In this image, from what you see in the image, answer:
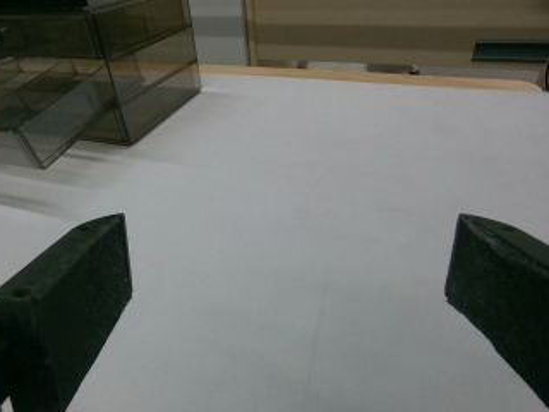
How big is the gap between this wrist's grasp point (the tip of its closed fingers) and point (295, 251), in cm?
9.2

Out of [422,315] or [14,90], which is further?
[14,90]

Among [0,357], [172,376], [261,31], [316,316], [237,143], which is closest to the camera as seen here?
[0,357]

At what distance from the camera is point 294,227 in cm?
21.9

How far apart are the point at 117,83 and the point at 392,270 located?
9.36 inches

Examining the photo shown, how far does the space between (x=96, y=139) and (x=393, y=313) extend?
0.274 m

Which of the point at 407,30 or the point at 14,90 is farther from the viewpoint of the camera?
the point at 407,30

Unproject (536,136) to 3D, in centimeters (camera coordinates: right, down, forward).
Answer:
(19.9, -5.3, 29.2)

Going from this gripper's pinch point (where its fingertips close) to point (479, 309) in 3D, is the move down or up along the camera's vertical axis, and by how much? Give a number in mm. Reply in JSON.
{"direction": "down", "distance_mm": 18}

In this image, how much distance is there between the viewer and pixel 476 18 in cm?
119.0

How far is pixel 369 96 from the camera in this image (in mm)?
369

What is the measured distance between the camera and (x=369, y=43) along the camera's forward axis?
1322 mm

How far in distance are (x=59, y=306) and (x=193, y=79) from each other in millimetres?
354

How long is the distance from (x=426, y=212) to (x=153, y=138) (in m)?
0.225

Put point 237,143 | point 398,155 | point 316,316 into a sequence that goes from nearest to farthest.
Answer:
point 316,316, point 398,155, point 237,143

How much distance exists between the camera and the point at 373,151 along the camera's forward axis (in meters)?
0.284

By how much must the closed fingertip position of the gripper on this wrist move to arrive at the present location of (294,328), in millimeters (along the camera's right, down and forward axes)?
(5, 47, 52)

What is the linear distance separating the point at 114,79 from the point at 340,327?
9.42 inches

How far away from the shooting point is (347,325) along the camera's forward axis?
0.542 ft

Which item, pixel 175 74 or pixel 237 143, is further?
pixel 175 74

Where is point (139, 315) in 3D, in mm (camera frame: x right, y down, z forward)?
(-64, 52, 173)

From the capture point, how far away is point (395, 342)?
0.157 m

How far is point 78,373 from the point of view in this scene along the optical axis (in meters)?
0.070

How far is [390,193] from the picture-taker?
0.790 ft

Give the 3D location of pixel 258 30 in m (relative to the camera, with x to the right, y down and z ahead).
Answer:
(-0.063, -0.668, 1.409)

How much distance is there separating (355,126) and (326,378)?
0.734ft

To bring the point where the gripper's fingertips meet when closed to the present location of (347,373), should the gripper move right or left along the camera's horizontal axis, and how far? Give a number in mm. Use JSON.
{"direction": "right", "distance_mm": 25}
